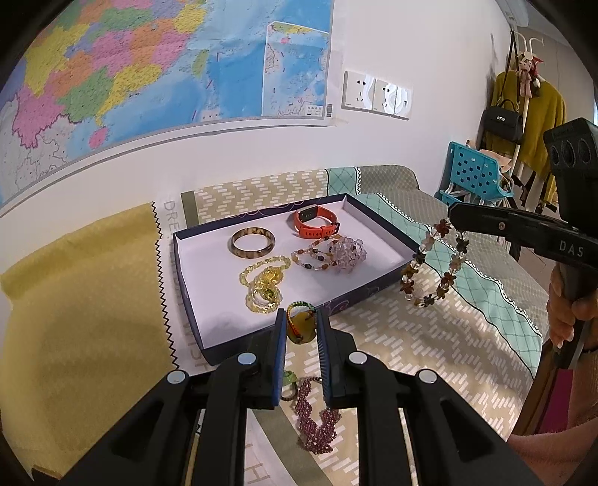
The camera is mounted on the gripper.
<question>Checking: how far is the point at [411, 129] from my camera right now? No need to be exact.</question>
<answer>Around 54 cm.</answer>
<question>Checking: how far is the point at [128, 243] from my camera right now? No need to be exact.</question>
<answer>Around 30 cm.</answer>
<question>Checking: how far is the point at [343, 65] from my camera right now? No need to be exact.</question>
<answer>Around 34 cm.</answer>
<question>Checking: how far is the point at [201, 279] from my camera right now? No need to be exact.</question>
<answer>Around 26 cm.</answer>
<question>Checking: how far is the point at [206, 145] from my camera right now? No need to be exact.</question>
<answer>Around 32 cm.</answer>
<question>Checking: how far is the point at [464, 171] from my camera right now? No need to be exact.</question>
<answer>Around 68 cm.</answer>
